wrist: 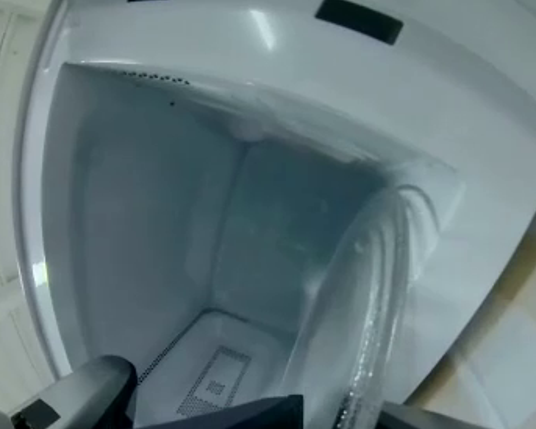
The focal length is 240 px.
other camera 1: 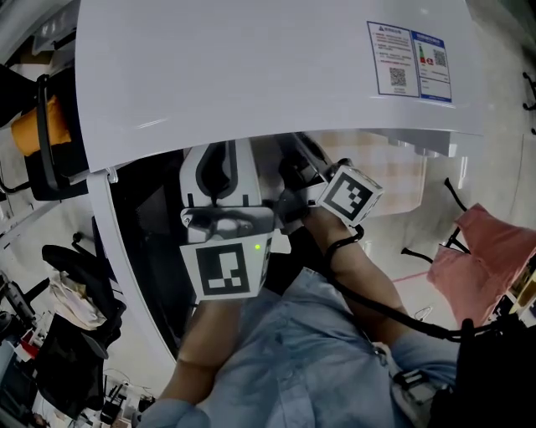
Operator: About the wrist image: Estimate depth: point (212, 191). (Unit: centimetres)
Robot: 32.0 cm
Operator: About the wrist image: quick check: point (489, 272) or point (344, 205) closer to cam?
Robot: point (489, 272)
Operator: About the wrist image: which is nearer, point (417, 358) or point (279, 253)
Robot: point (417, 358)
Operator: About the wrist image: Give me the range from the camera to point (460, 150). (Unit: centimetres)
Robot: 5.9 cm
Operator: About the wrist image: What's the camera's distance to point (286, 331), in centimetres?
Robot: 35.7 cm
